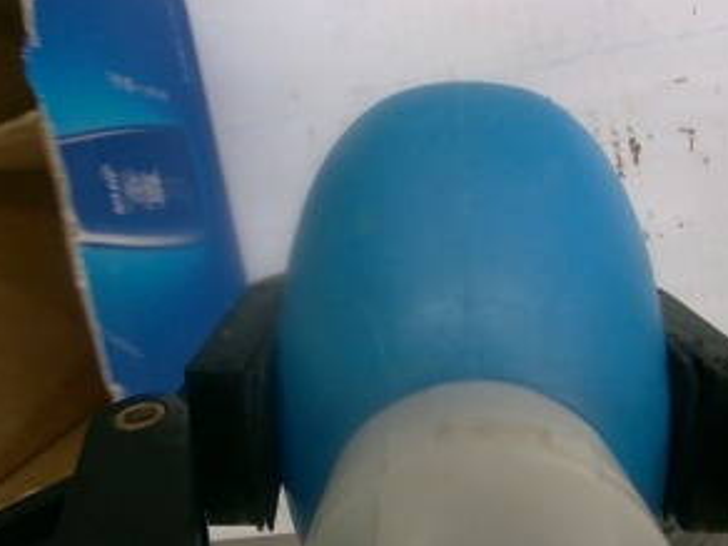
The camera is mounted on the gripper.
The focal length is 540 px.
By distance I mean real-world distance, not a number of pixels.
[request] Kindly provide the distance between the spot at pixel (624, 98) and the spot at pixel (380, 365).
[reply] That's roughly 12.6 inches.
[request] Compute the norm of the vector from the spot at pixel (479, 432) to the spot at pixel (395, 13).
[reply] 12.9 inches
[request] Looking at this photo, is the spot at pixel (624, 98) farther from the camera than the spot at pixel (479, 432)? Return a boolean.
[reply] True
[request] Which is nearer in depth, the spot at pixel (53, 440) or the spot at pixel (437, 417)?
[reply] That would be the spot at pixel (437, 417).
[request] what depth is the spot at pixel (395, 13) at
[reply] Approximately 13.1 inches.
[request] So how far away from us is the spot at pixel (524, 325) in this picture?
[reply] Maybe 2.7 inches.
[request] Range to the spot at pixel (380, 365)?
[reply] 2.8 inches.
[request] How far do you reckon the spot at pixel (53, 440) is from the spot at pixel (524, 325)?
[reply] Best guess: 12.8 inches.
